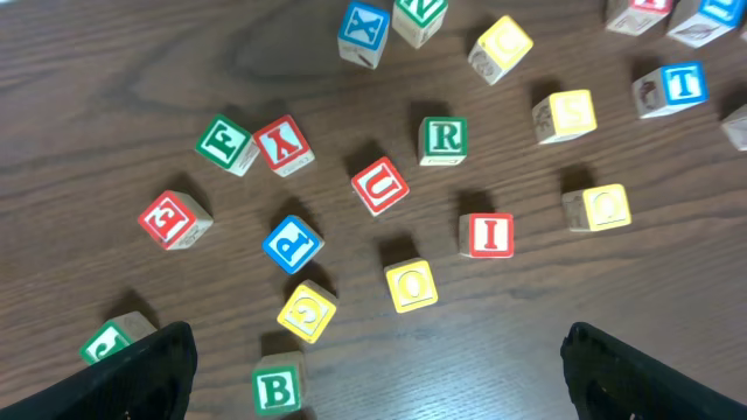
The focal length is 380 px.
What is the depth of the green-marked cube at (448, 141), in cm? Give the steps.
Physical size ≈ 3.3 cm
Edge pixels: (419, 141), (467, 141)
Apparent size = 467 - 419 = 48 px
Distance = focal length * physical size / apparent size = 380 * 3.3 / 48 = 26.1 cm
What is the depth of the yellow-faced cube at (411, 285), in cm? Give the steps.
Physical size ≈ 3.2 cm
Edge pixels: (404, 261), (418, 307)
Apparent size = sqrt((418 - 404)^2 + (307 - 261)^2) = 48 px
Distance = focal length * physical size / apparent size = 380 * 3.2 / 48 = 25.3 cm
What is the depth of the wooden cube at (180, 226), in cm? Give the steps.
Physical size ≈ 3.9 cm
Edge pixels: (155, 200), (195, 241)
Apparent size = sqrt((195 - 155)^2 + (241 - 200)^2) = 57 px
Distance = focal length * physical size / apparent size = 380 * 3.9 / 57 = 26.0 cm
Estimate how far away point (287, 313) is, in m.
0.254
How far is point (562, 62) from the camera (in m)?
0.302
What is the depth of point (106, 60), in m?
0.293
